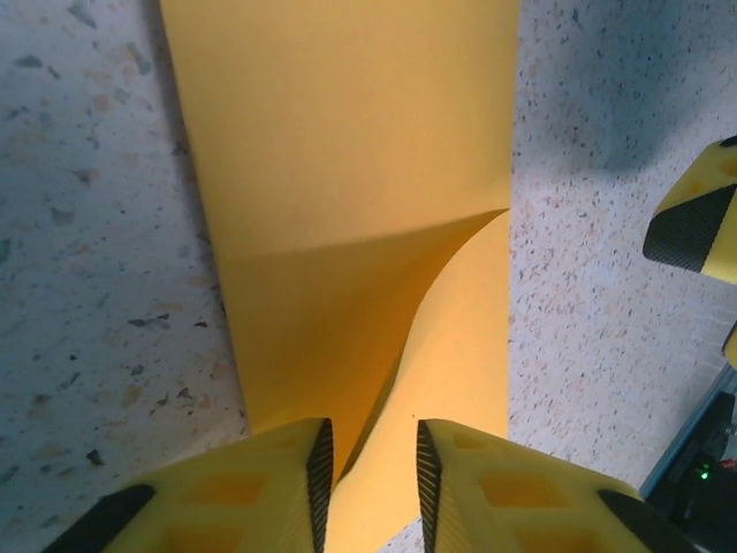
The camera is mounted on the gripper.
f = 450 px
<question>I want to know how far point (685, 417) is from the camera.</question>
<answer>33.8 cm.</answer>
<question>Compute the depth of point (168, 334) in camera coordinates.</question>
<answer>8.3 cm.</answer>
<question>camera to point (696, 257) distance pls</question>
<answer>13.3 cm.</answer>
